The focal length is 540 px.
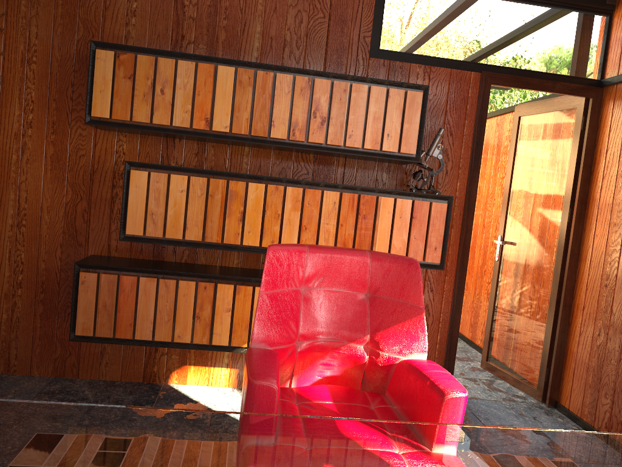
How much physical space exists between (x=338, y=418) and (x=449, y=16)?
2.52 metres

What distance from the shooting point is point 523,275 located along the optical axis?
3615 millimetres

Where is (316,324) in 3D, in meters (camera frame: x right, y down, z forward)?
(0.02, 0.33, 1.95)

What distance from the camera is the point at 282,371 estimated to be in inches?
74.2

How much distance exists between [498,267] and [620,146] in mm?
1216

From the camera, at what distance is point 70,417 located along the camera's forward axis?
44.1 inches

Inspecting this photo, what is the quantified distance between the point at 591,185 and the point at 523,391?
1.38 meters

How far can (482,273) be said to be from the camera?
176 inches

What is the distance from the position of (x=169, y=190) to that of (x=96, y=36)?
0.95 m

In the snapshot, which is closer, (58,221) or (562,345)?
(58,221)

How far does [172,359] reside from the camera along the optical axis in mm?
3003

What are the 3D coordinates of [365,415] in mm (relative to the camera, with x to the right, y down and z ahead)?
(172, 574, 1707)

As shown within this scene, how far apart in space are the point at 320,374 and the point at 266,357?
0.50 m

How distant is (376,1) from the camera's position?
2960 millimetres

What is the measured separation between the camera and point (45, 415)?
3.67 feet

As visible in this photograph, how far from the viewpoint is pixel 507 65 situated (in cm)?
309

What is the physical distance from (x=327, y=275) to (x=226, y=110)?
3.54ft

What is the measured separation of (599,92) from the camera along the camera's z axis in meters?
3.13

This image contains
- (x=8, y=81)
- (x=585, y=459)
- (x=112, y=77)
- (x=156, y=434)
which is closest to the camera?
(x=156, y=434)

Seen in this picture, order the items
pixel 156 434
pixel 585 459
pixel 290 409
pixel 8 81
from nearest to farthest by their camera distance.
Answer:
pixel 156 434 < pixel 585 459 < pixel 290 409 < pixel 8 81

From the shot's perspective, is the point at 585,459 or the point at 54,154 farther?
the point at 54,154

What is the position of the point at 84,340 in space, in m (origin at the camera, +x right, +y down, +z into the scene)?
(-1.11, 0.53, 2.65)

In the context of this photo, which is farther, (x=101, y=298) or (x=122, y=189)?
(x=122, y=189)
